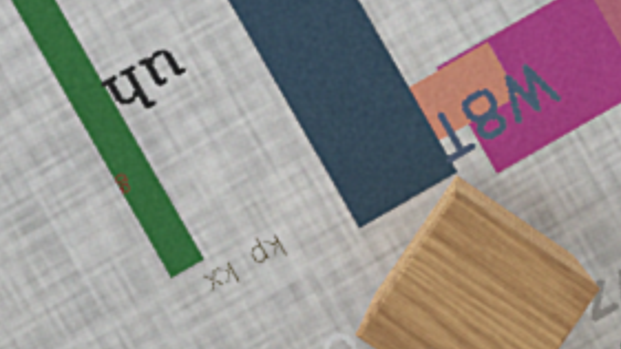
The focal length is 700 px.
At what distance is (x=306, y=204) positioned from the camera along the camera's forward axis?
254 millimetres

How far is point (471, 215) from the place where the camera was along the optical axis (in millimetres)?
192

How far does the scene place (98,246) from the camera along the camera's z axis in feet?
0.888

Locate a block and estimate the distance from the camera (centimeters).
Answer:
(478, 305), 19.4 centimeters

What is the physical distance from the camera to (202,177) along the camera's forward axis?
26.1cm
